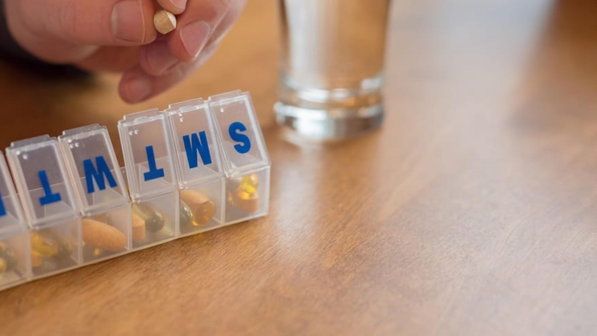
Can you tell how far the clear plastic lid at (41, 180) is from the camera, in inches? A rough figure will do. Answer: 20
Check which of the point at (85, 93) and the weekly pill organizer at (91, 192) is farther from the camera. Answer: point at (85, 93)
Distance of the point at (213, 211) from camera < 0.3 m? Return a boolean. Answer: False
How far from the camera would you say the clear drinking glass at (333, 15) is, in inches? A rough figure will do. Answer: 24
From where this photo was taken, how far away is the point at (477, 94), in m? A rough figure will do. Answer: 0.66
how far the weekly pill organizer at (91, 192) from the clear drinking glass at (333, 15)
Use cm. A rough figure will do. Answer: 16
